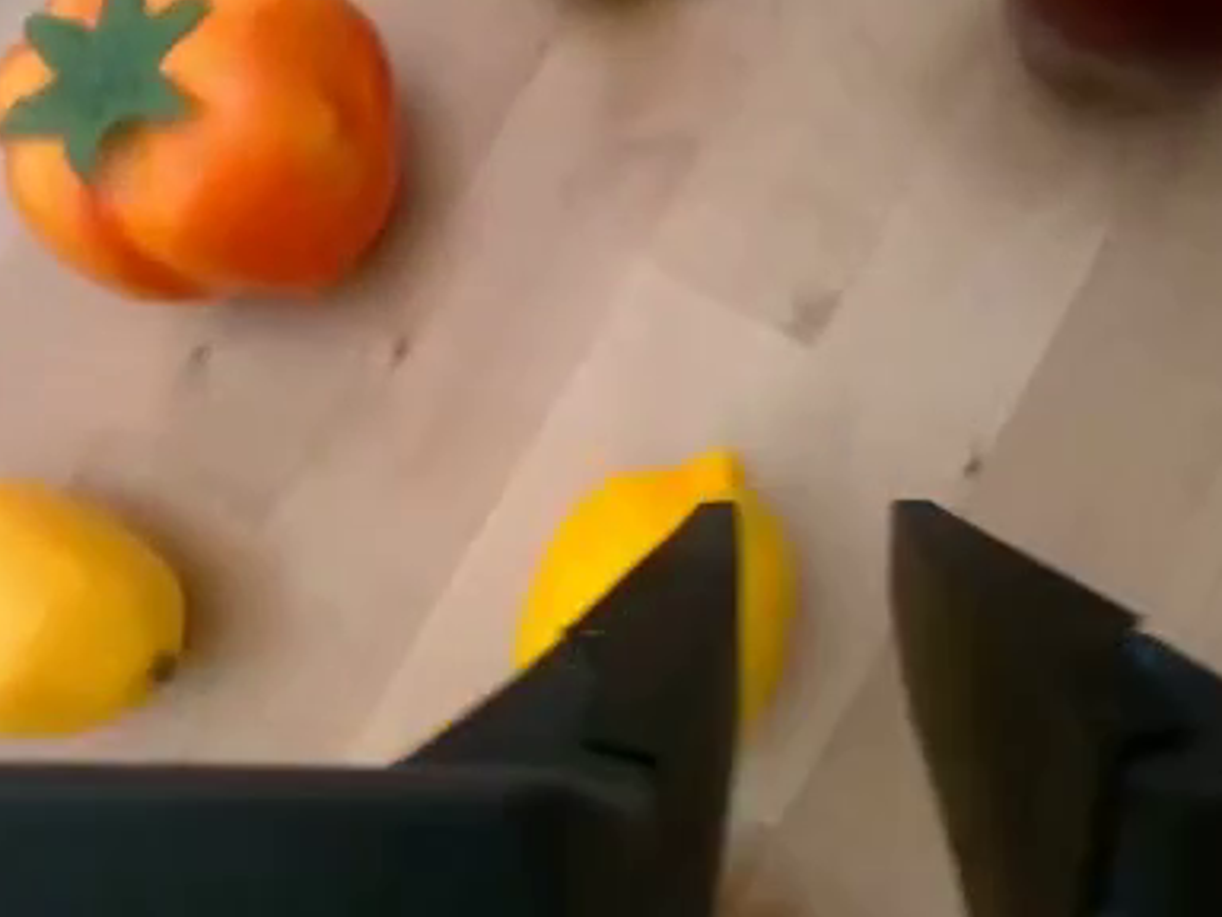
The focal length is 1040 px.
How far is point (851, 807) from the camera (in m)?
0.232
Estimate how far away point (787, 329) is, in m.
0.246
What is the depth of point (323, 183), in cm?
21.1
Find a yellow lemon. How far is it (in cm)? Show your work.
Position in the image: (17, 600)
Edge pixels: (17, 485), (17, 733)
Size in pixels = 733 - 485 = 248 px
Actual size ~ 5.2 cm
Depth = focal length * actual size / size in pixels = 1040 * 5.2 / 248 = 21.8 cm
